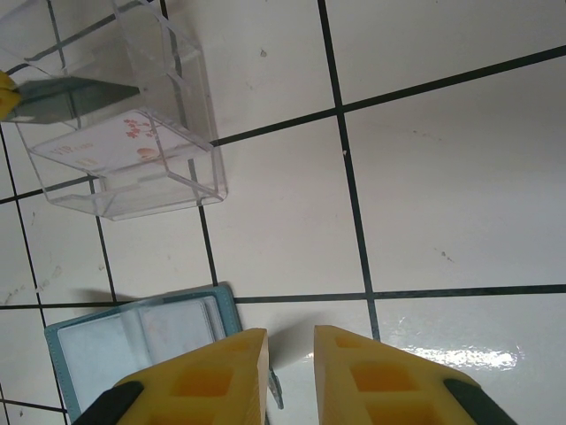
Q: How far into the scene is point (x=94, y=135), counting from the camera? I need it in cm. Reply in plain English.
A: The distance from the camera to point (x=94, y=135) is 19 cm.
Q: Which is closer: point (x=494, y=143), point (x=122, y=370)? Reply in plain English.
A: Out of point (x=494, y=143) and point (x=122, y=370), closest to the camera is point (x=494, y=143).
Q: How far is point (x=319, y=231) from me, looking through this camera? I need it in cm. Reply in plain English.
A: The range from the camera to point (x=319, y=231) is 20 cm.
Q: Depth estimate for point (x=244, y=60), please. I need it in cm. Reply in plain English.
A: Looking through the camera, point (x=244, y=60) is about 20 cm away.
Q: How much distance separates the camera from point (x=370, y=114)? I need it in cm. Reply in plain English.
A: Seen from the camera, point (x=370, y=114) lies at a depth of 18 cm.
Q: Taking depth into account, what's the distance between point (x=319, y=231) and point (x=94, y=135)? I need it in cm. Reply in plain English.
A: In the real scene, point (x=319, y=231) and point (x=94, y=135) are separated by 13 cm, point to point.
Q: Say the depth of point (x=549, y=131). I need it in cm. Reply in plain English.
A: From the viewpoint of this photo, point (x=549, y=131) is 15 cm away.
Q: Could you work out the distance between point (x=494, y=143) and point (x=122, y=370)? I need it in cm. Reply in plain English.
A: Going straight from point (x=494, y=143) to point (x=122, y=370) covers 28 cm.
